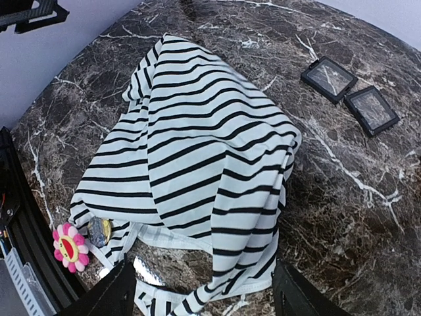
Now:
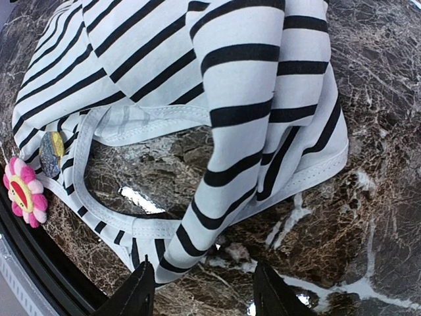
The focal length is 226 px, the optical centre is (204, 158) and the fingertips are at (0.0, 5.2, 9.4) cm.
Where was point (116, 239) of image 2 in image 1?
[139, 296]
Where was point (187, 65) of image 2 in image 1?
[203, 222]
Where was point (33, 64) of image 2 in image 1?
[96, 167]
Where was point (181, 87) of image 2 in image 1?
[196, 231]
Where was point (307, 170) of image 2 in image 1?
[249, 285]
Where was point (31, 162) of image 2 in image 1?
[81, 229]
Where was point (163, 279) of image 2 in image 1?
out of view
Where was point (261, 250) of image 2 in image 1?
out of view
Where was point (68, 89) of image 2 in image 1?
[128, 208]
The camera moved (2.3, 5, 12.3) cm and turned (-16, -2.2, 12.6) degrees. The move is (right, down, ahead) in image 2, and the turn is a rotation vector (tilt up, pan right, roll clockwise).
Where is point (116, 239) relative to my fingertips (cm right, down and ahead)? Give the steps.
Match in image 1: (139, 296)
Lens distortion: large, but it mostly cancels out here
Corrected for the turn = (139, 296) rotated by (16, 2.2, -12.6) degrees = (177, 228)
Disparity in x = 177 - 116 = 61 px
Pixels from centre = 177 - 204 = -27 px
Depth = (focal length * move right - pixels from centre * move ahead) / disparity = (226 * 2.3 - (-27) * 12.3) / 61 = (519.8 - (-332.1)) / 61 = 851.9 / 61 = 14.0 cm
Right of the camera ~ -6.1 cm
Down from the camera ~ 5.6 cm
From the fingertips = (right, down, depth) - fingertips = (-6.1, 5.6, 14.0) - (0.0, 5.2, 9.4) = (-6.1, 0.4, 4.6) cm
Between the fingers? no
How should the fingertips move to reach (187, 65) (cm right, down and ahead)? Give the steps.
Match in image 1: (203, 222)
Lens distortion: too large to triangulate
Estimated depth ~ 11.3 cm
Right of the camera ~ -0.9 cm
Down from the camera ~ -4.9 cm
From the fingertips = (right, down, depth) - fingertips = (-0.9, -4.9, 11.3) - (0.0, 5.2, 9.4) = (-0.9, -10.1, 1.9) cm
Between the fingers? no
